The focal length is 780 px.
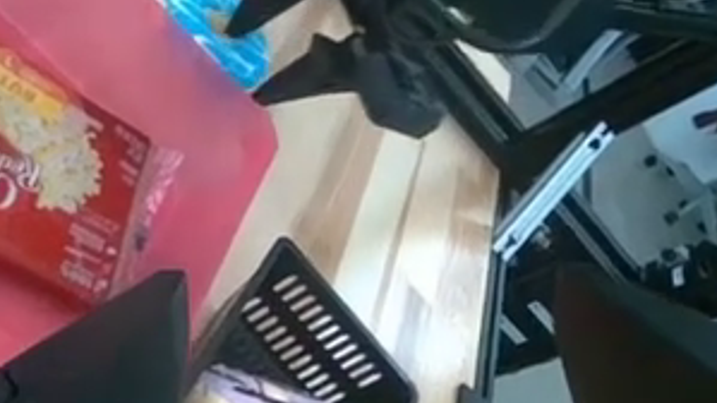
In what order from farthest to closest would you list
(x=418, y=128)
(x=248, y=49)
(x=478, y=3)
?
(x=248, y=49) → (x=418, y=128) → (x=478, y=3)

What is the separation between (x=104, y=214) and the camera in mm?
352

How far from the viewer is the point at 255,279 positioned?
351mm

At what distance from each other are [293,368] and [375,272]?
0.452ft

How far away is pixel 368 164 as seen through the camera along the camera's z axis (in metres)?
0.58

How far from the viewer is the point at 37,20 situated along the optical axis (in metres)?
0.38

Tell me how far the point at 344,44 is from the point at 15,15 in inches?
6.53

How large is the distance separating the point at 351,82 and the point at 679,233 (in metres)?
3.99

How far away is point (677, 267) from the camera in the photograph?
84.2 cm

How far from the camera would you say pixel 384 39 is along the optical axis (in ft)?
1.23

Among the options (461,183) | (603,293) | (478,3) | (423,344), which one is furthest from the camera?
(461,183)

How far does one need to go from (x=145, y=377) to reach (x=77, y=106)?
1.017 ft

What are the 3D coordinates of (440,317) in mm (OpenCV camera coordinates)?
(57, 83, 567)

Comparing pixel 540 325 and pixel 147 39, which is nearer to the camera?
pixel 147 39

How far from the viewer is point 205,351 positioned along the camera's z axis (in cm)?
31.7

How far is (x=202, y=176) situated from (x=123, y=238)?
2.37 inches

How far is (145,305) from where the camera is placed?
0.294 ft

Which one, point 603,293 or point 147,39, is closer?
point 603,293

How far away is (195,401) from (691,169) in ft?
14.61

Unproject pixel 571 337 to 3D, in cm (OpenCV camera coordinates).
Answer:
(2.7, 1.7, 10.3)

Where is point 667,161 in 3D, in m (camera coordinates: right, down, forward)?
(1.685, -0.220, 4.349)

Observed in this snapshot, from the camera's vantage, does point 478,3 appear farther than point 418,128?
No

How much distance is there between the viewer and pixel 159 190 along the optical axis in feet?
1.27
